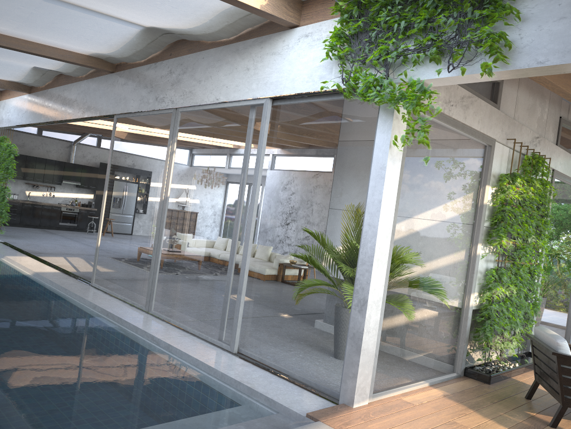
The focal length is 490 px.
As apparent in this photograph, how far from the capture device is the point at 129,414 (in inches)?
141

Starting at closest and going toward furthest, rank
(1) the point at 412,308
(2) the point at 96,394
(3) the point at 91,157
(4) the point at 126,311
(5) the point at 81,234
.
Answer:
1. (2) the point at 96,394
2. (1) the point at 412,308
3. (4) the point at 126,311
4. (5) the point at 81,234
5. (3) the point at 91,157

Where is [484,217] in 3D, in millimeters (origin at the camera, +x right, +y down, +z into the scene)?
(2220, 34, 5507)

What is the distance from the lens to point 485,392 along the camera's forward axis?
5.02 m

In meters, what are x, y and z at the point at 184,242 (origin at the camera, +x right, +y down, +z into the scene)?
(-1.24, 0.34, 6.10)

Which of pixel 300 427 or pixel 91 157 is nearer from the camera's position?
pixel 300 427

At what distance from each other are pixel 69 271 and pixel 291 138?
5793 millimetres

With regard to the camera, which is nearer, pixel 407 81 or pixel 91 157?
pixel 407 81

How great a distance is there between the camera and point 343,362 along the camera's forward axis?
4315 millimetres

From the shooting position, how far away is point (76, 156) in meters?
17.3

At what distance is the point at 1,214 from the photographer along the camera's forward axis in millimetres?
12207

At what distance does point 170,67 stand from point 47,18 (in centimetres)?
157

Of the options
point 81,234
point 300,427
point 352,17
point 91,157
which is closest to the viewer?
point 300,427

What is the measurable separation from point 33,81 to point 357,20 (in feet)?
27.5

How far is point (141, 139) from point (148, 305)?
2.38 meters

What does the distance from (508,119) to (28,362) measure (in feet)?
18.1

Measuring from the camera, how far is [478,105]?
16.8ft

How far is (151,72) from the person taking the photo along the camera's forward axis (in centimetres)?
710

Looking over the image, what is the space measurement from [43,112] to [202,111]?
5.81m

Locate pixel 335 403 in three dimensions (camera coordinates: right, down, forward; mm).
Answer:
(428, 1598, 4198)

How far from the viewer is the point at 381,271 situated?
13.7 ft

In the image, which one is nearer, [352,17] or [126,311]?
[352,17]

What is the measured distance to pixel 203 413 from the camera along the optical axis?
378cm
